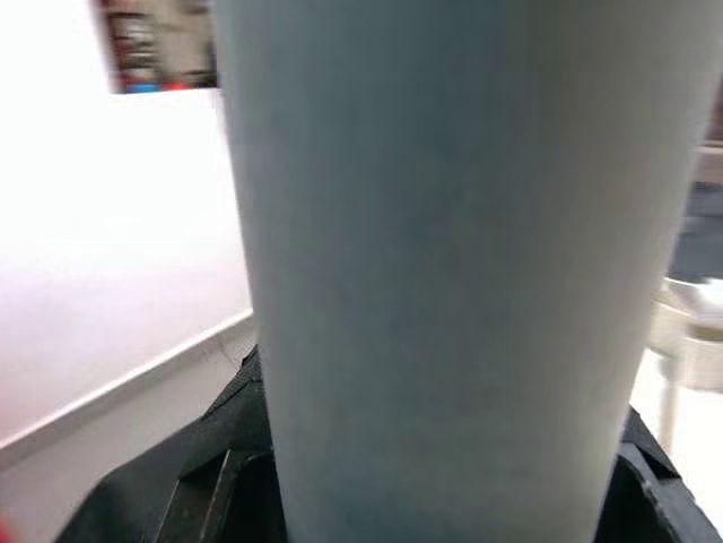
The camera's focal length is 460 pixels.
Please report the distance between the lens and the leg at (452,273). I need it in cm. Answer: The camera is 4.4 cm from the leg at (452,273).
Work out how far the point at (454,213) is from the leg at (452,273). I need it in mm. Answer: 6 mm or so.
